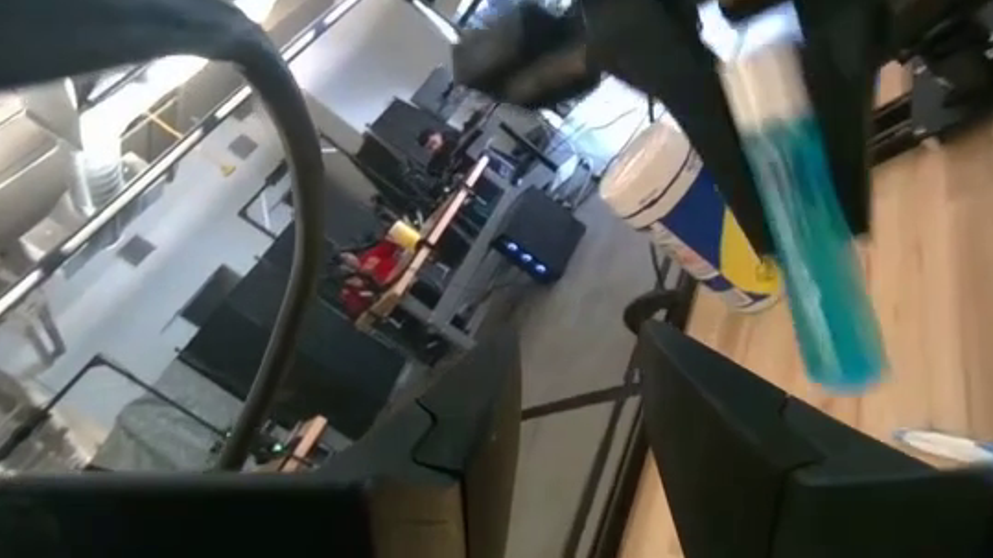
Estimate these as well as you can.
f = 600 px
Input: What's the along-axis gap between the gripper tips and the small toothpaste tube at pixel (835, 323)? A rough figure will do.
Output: ~3cm
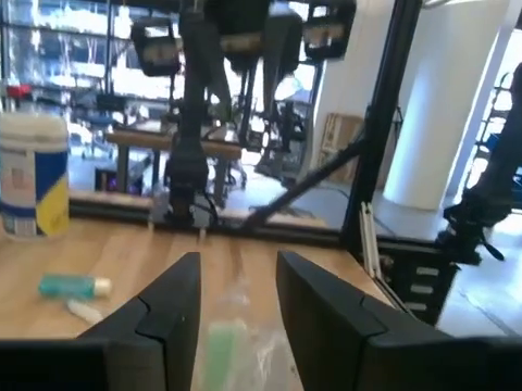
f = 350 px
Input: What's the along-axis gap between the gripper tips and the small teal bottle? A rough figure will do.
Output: ~30cm
